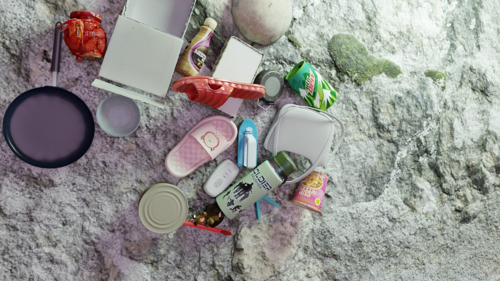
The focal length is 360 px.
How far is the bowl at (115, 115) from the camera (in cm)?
91.2
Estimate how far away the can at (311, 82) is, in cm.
104.5
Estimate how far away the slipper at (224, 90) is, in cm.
90.6
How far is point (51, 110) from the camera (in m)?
0.861
